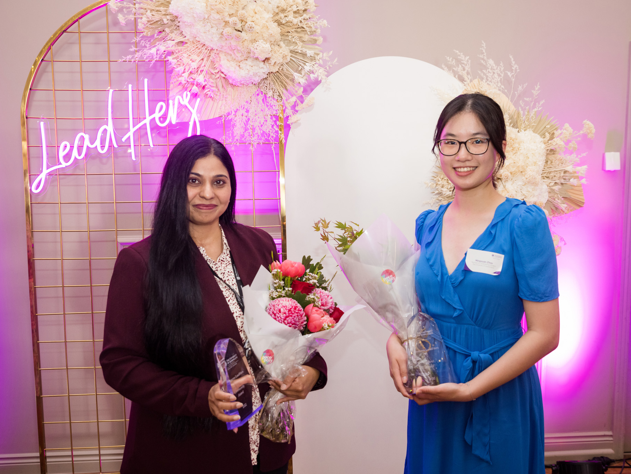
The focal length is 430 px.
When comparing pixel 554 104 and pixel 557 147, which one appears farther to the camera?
pixel 554 104

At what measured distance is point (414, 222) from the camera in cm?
231

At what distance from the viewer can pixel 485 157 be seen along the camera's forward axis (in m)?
1.40

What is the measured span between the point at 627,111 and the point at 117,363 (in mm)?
3181

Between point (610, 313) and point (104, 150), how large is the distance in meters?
3.34

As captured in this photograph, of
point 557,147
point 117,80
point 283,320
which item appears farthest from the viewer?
point 117,80

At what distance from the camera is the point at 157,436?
4.83 ft

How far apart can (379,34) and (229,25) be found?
38.8 inches

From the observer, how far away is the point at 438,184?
90.8 inches

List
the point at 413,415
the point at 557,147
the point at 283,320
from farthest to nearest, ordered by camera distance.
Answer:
the point at 557,147 → the point at 413,415 → the point at 283,320

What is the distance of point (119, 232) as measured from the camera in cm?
263

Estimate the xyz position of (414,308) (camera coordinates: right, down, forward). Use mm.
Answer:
(334, 239, 1435)

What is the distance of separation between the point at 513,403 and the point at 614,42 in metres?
2.51

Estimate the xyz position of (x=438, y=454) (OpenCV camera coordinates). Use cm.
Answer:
(43, 76, 149)

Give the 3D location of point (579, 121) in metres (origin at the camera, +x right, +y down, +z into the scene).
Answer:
(1.70, -0.74, 2.72)

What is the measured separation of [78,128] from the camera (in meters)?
2.59

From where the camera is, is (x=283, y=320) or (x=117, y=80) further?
(x=117, y=80)

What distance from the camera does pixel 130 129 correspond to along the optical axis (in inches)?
96.5

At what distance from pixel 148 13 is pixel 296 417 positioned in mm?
2246

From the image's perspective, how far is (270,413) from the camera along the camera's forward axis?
1.42m

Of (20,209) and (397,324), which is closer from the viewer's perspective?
(397,324)

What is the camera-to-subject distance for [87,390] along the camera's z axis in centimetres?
270

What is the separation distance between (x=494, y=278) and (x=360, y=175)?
119cm
